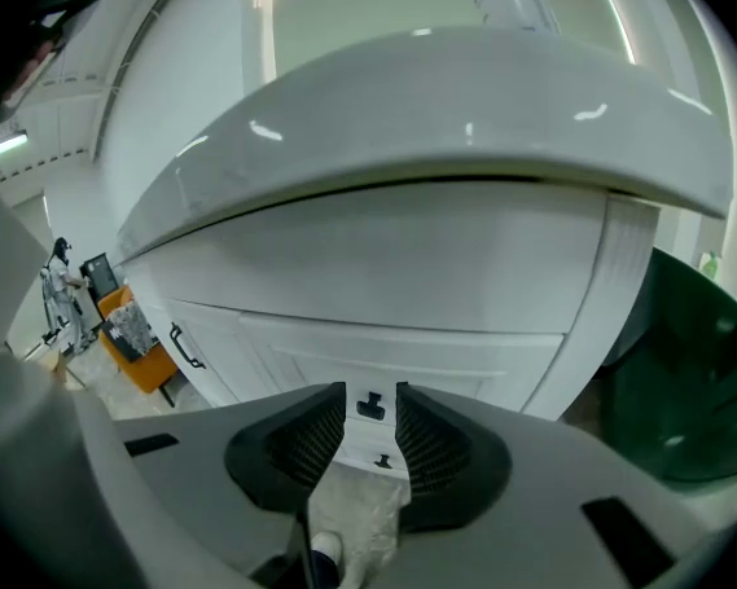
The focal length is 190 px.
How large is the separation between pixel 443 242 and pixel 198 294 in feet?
0.93

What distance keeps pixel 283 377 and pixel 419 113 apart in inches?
11.16

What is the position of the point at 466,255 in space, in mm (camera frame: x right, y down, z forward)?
(51, -20, 93)

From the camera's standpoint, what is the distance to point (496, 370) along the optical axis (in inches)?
4.96

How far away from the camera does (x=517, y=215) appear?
75 mm

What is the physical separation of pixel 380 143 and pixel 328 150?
1.03 inches

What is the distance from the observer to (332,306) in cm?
14.0

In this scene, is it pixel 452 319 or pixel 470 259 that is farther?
pixel 452 319

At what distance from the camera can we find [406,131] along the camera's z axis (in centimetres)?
6.7

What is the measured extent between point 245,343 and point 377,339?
184 mm

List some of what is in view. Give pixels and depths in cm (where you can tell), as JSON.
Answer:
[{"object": "orange bin", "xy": [153, 369]}, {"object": "small black drawer handle", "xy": [371, 404], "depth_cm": 19.1}]

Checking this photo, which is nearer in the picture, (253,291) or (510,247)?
(510,247)

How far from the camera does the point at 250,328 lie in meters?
0.19

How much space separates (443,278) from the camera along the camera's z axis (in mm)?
103

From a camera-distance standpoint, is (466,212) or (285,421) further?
(466,212)

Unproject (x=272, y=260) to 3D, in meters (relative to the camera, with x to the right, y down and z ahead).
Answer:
(-0.072, -0.025, 0.135)

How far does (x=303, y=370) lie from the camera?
0.657 ft

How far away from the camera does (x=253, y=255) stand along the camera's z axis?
0.454ft
